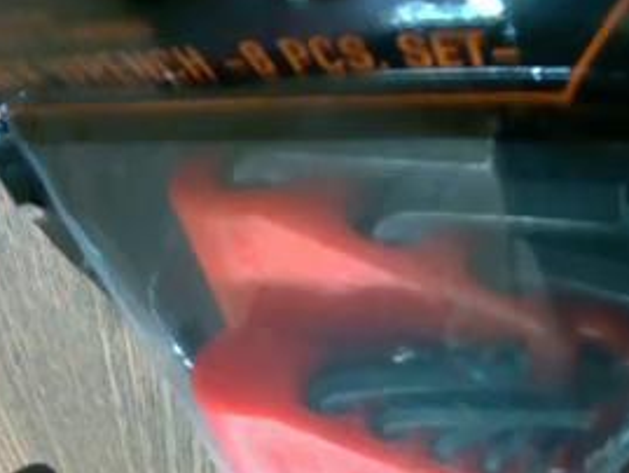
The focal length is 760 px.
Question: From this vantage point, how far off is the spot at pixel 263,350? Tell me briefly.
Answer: Approximately 7.1cm.

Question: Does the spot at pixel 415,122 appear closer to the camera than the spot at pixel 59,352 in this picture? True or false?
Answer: True

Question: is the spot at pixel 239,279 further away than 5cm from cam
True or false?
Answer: True

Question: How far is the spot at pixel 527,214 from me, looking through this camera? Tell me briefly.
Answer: The camera is 5.7cm from the spot at pixel 527,214.

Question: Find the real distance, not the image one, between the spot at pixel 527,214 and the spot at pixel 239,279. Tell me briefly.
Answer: Approximately 2.7cm.

